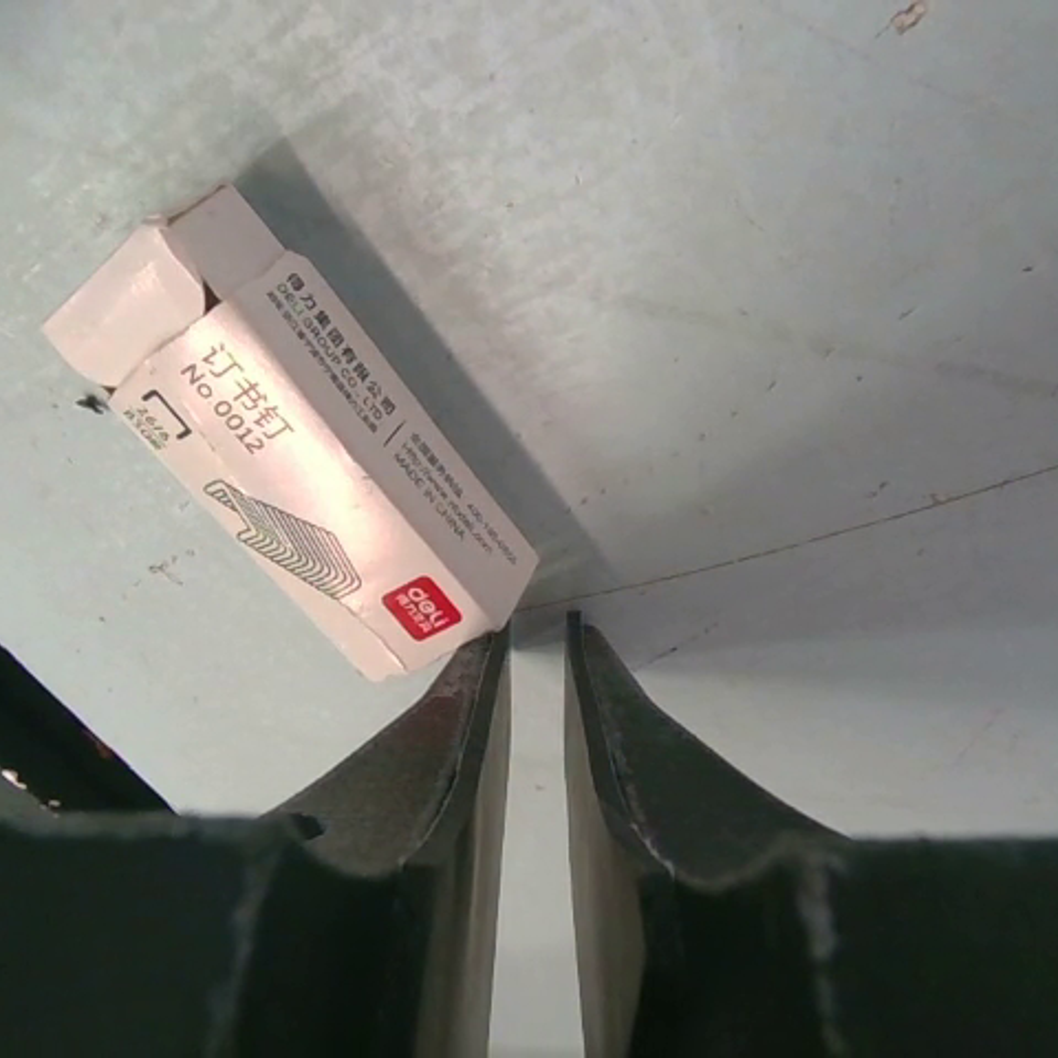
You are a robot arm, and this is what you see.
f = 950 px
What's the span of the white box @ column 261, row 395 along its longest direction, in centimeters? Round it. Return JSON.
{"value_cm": 6}
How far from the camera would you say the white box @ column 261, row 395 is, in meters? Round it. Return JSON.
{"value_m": 0.11}
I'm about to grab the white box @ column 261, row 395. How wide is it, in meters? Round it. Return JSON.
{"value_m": 0.03}
